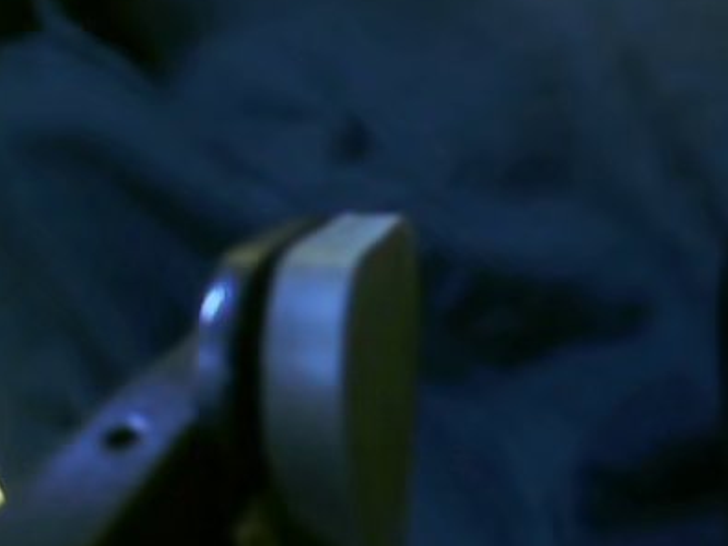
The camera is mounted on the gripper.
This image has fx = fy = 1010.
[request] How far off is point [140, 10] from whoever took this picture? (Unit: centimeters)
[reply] 28.6 cm
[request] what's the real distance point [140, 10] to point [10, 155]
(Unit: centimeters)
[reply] 5.5 cm
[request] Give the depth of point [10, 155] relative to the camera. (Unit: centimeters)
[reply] 25.8 cm
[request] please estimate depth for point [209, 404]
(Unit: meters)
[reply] 0.091 m
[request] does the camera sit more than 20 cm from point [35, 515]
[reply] nope
